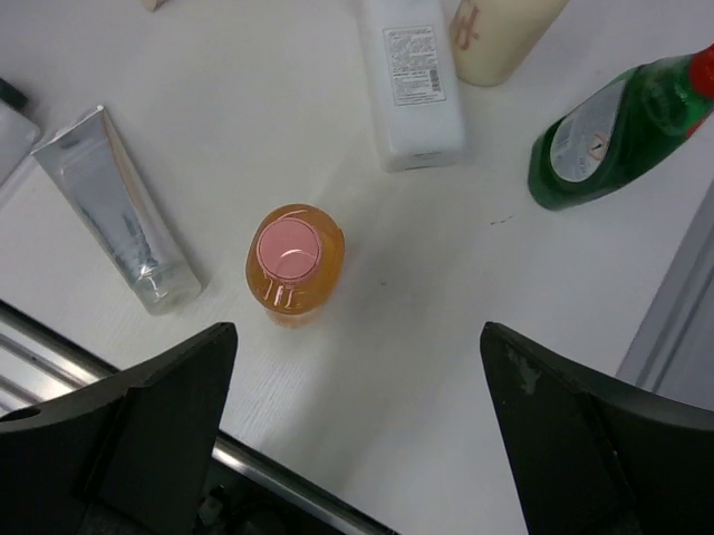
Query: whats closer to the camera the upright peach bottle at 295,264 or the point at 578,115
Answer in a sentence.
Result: Comparing how far the upright peach bottle at 295,264 and the point at 578,115 are from the camera, the nearer is the upright peach bottle at 295,264.
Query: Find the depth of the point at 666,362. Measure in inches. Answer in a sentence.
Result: The distance between the lens and the point at 666,362 is 17.0 inches.
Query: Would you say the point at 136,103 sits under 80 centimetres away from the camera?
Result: yes
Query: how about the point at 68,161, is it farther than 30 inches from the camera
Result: no
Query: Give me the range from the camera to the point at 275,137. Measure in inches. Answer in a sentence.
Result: Seen from the camera, the point at 275,137 lies at a depth of 16.3 inches.
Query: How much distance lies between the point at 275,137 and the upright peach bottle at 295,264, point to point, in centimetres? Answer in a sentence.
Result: Taking depth into account, the point at 275,137 and the upright peach bottle at 295,264 are 25.0 centimetres apart.
